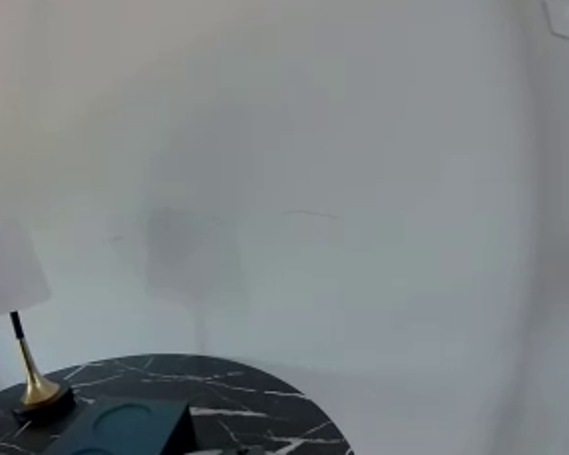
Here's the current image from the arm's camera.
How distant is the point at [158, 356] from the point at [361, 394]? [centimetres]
49 cm
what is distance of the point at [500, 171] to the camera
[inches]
21 in
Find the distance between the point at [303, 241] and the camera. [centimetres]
60 cm
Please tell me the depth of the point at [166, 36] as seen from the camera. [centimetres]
62 cm
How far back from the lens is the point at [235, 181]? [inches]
24 in
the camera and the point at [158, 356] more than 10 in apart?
yes
